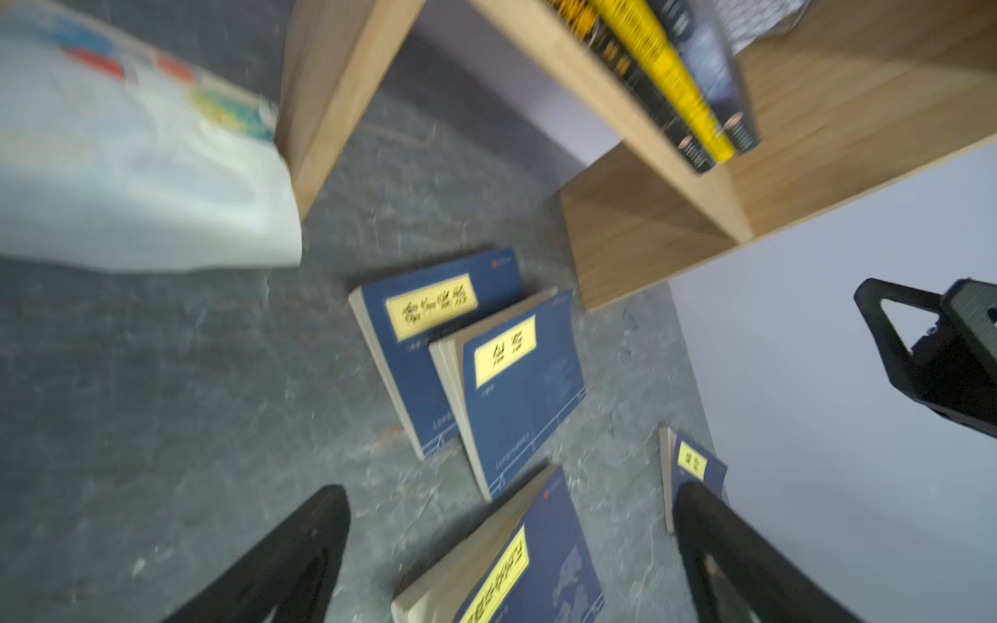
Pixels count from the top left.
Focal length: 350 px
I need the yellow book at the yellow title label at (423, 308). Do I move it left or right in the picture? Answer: Left
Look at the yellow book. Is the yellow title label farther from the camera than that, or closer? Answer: Farther
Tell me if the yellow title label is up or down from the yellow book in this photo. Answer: Down
